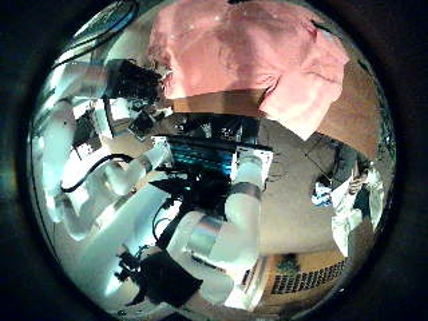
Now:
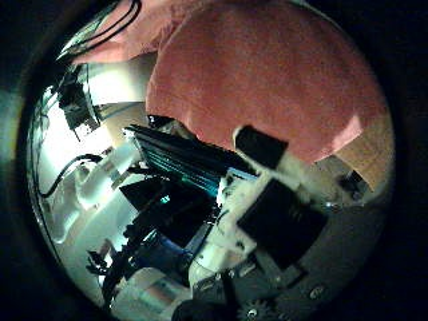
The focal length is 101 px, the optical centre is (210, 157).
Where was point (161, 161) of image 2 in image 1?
[188, 156]
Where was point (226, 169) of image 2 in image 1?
[235, 147]
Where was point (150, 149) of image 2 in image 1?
[180, 148]
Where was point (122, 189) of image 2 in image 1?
[151, 183]
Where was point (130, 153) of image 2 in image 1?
[161, 153]
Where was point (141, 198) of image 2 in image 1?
[170, 188]
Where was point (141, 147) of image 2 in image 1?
[170, 149]
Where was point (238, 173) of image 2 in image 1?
[244, 147]
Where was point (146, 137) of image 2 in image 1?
[178, 139]
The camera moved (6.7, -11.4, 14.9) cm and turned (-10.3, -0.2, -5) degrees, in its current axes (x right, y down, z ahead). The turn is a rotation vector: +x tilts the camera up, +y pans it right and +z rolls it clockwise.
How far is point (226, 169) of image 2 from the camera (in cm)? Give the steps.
In image 1: (235, 147)
Lens distortion: small
With the camera's turn undone = (235, 147) rotated by (10.3, 0.2, 5) degrees = (238, 130)
Shift in y = 130 - 169 = -39 px
Pixels from centre = 130 - 157 = -27 px
Depth = (focal length * move down - pixels from centre * move ahead) / shift = (101 * (-11.4) - (-27) * 14.9) / (-39) = (-1151.4 - (-402.3)) / (-39) = -749.1 / (-39) = 19.2 cm
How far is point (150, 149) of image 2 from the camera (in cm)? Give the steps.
In image 1: (180, 148)
Lens distortion: too large to triangulate
Depth by eye ~ 31.3 cm
